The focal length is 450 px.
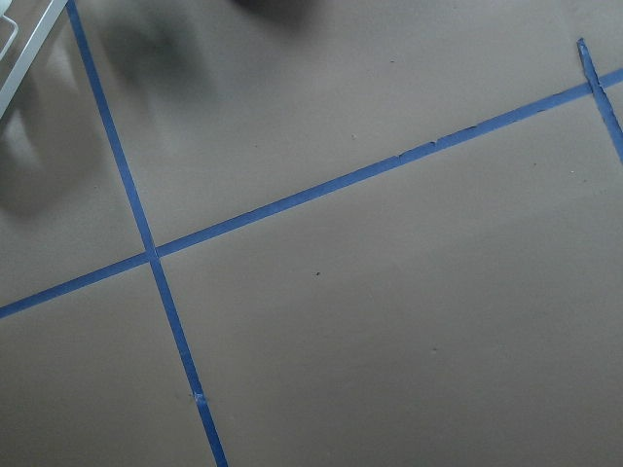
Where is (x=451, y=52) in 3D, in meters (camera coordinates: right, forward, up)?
(0.117, 0.381, 0.155)

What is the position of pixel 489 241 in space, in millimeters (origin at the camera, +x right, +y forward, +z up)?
(145, 372, -5)

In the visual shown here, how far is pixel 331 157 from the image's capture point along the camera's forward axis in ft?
1.288

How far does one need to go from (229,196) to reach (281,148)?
6.3 centimetres

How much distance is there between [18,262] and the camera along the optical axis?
0.432 m

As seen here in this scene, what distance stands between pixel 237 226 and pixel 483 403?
0.254 metres

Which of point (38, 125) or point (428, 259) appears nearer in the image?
point (428, 259)

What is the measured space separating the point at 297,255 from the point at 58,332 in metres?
0.238

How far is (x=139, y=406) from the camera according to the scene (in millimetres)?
410

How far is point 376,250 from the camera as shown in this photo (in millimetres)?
385

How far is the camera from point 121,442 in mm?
411

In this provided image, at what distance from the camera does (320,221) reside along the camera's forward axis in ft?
1.286

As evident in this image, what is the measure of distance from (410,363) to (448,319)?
4.8 centimetres

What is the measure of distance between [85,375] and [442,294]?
1.085ft

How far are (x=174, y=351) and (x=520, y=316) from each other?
297 mm

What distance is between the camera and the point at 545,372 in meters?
0.362

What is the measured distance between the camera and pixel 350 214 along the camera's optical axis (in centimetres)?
38.9

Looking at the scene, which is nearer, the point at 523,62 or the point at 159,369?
the point at 523,62

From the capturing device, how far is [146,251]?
0.414 meters

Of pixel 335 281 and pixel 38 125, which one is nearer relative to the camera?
pixel 335 281

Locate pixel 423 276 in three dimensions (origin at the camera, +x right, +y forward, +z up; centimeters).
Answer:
(9.3, 37.8, -3.4)
